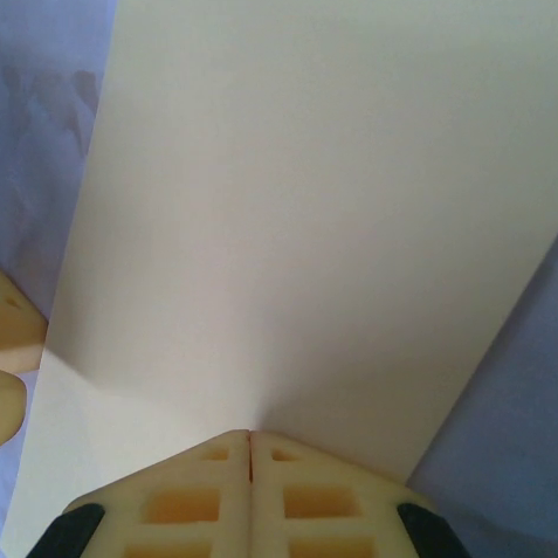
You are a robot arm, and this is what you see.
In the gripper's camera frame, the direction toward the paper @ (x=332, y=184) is up.
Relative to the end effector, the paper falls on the right.
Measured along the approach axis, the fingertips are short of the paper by 0.008 m.
